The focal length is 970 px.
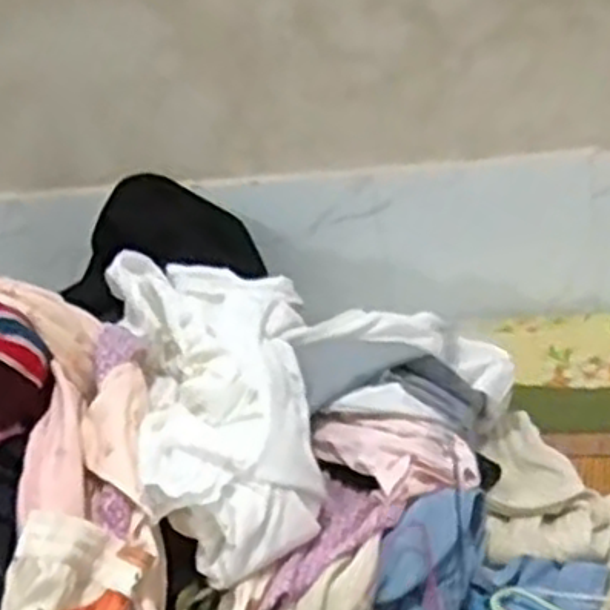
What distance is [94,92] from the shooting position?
157.6 centimetres

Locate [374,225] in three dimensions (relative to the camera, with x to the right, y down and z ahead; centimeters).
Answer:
(10.4, -11.9, 146.9)

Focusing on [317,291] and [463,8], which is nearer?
[463,8]

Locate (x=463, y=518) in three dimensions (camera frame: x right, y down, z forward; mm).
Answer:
(138, 186, 836)

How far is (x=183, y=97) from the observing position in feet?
5.008

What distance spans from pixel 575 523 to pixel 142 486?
390 millimetres

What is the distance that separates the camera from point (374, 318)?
1.040 m

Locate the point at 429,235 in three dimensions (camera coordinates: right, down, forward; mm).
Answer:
(184, -101, 1443)

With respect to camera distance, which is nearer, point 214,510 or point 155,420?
point 214,510

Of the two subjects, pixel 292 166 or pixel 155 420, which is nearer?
pixel 155 420

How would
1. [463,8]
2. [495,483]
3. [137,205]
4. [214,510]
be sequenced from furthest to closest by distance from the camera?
1. [137,205]
2. [463,8]
3. [495,483]
4. [214,510]

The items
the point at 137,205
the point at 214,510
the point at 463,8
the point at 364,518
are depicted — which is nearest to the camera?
the point at 214,510

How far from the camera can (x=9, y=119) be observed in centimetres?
165.2

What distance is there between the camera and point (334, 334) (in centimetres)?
103.5

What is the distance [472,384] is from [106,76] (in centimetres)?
85.0

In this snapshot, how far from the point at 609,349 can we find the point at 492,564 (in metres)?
0.543

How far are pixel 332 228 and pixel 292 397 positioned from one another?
24.49 inches

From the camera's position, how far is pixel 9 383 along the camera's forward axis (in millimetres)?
830

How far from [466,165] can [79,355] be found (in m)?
0.707

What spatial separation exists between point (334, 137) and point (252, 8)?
0.212 m

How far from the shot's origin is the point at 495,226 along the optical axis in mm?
1405

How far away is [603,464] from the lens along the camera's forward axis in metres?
0.999

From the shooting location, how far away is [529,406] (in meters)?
1.153
